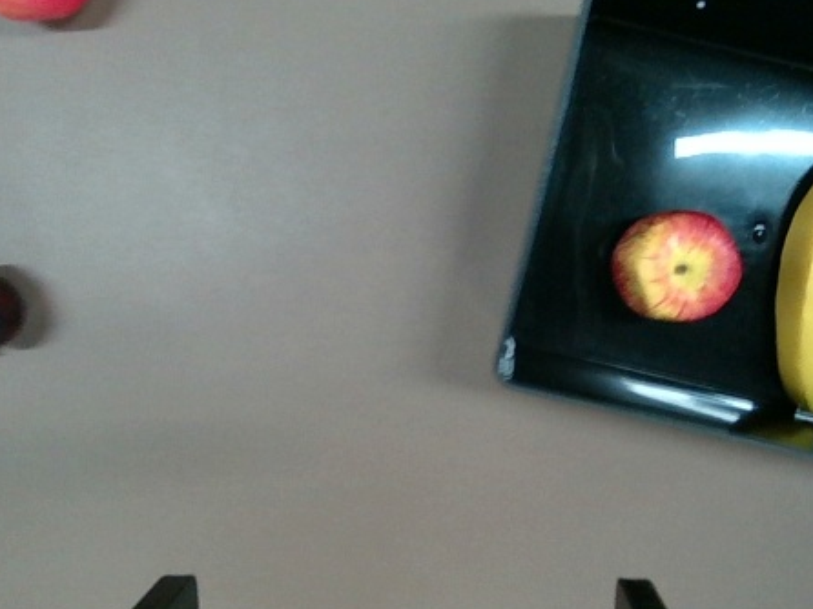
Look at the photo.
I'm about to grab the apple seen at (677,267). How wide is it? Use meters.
approximately 0.074 meters
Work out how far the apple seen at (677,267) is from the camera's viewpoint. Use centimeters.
approximately 41.5 centimeters
